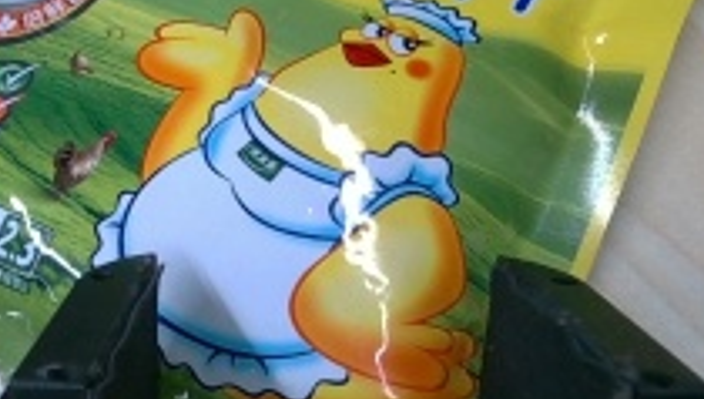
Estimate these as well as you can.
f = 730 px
Query: Let me know the depth of the point at x=62, y=380. Roughly is fine.
Result: around 6 cm
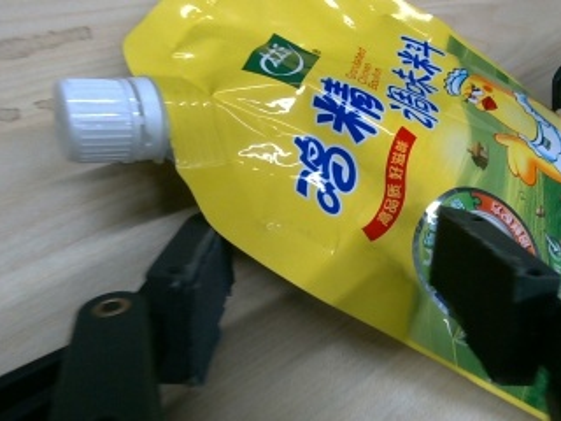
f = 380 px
Query: Let me know the depth of the point at x=132, y=192. Roughly is fine.
Result: around 12 cm
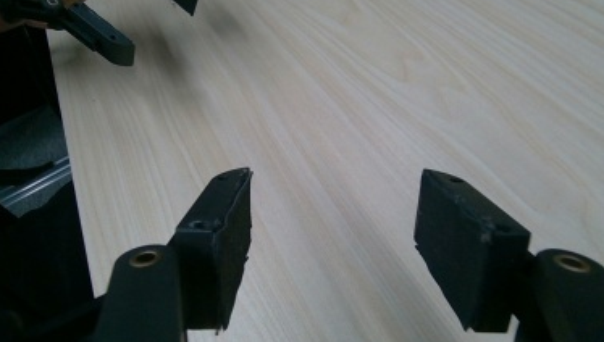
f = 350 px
Query: Let me know the depth of the point at x=388, y=229. Roughly is fine.
Result: around 19 cm
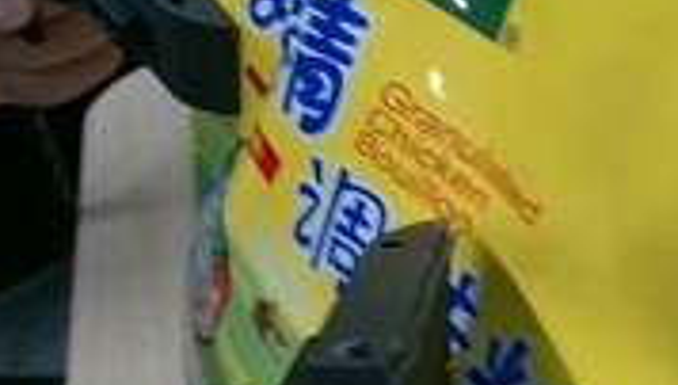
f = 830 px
Query: Let me know the depth of the point at x=302, y=261. Roughly is fine.
Result: around 14 cm
